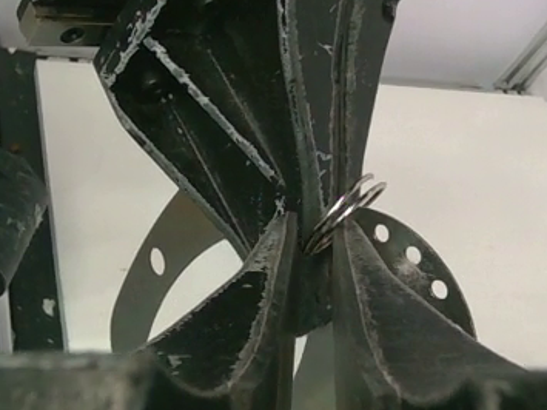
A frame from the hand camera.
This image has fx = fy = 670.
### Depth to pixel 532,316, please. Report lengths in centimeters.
68.4 cm

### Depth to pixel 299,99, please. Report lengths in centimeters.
13.9 cm

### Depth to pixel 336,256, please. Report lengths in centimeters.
12.2 cm

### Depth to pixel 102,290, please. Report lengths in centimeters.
53.2 cm

